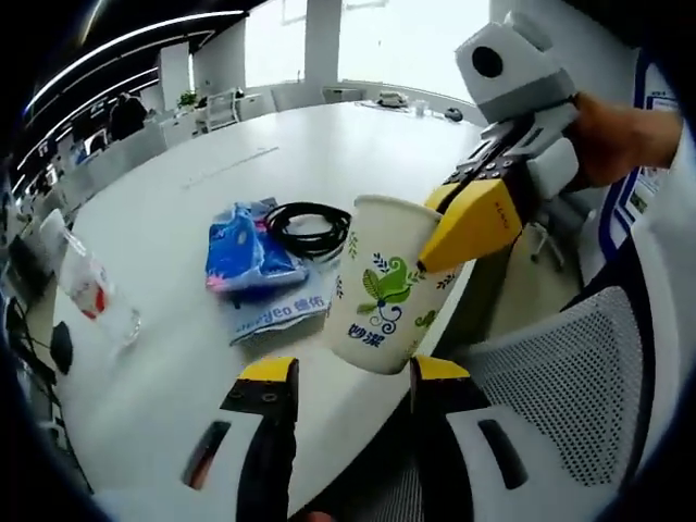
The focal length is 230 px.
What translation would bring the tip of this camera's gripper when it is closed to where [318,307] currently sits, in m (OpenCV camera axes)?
(-0.031, -0.006, 0.083)

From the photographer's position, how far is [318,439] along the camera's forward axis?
13.6cm

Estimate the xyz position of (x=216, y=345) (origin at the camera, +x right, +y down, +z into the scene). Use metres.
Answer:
(-0.133, 0.083, 0.183)

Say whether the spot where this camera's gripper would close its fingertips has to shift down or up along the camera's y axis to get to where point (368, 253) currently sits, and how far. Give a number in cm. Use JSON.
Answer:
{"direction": "up", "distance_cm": 5.3}

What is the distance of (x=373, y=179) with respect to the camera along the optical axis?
0.436m

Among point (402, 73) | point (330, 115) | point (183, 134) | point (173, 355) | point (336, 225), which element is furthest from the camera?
point (183, 134)

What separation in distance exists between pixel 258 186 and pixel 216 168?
201mm

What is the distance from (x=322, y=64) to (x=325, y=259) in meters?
3.278

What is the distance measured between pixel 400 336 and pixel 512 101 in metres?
0.158

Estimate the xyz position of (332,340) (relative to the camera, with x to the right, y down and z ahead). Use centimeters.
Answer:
(-1.1, 4.0, 10.8)

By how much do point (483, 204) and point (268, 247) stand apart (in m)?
0.218

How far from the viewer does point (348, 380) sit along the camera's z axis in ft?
0.578

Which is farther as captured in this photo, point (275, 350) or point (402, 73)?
point (402, 73)

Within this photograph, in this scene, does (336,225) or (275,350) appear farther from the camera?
(336,225)

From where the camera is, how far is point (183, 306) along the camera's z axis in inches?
8.13

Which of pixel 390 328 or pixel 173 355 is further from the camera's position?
pixel 173 355

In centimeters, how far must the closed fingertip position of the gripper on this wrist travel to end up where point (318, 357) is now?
8.0

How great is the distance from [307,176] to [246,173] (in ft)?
0.484

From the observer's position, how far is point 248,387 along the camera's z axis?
0.078 meters

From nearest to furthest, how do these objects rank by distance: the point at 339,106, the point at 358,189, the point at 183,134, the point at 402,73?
the point at 358,189 < the point at 339,106 < the point at 402,73 < the point at 183,134

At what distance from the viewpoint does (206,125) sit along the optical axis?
2.320 m

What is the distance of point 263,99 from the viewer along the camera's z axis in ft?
8.911

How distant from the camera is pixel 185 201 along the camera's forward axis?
361 mm

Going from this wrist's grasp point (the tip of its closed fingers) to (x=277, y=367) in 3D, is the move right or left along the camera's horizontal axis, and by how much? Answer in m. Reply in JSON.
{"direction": "left", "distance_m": 0.035}

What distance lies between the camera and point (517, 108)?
97 mm

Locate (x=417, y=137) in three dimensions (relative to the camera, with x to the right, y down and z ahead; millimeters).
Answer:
(230, -449, 740)

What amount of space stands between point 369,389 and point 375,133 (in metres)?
0.783
